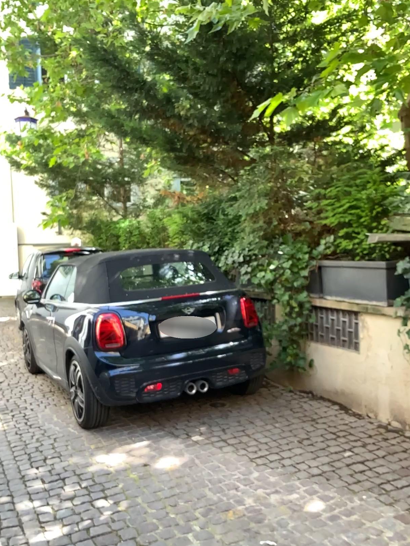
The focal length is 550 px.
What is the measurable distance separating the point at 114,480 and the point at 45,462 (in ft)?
2.11

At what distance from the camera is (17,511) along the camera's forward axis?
121 inches

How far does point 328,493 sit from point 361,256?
6.76 ft

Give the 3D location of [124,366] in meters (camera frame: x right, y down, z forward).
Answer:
(-0.61, 0.71, 4.18)

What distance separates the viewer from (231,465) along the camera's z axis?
354cm

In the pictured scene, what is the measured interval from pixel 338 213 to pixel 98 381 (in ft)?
7.91

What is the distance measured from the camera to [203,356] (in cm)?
458

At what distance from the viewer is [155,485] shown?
3.31 m

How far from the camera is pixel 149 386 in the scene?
4.31 metres

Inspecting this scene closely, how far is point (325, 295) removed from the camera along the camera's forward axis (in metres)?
4.79

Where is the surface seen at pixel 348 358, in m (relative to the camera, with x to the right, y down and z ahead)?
(1.20, 0.72, 4.59)

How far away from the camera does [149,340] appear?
426cm

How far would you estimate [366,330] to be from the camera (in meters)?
4.39

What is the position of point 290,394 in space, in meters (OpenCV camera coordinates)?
(0.78, 1.11, 5.00)

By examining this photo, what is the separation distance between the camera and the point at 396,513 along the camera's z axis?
2.84m
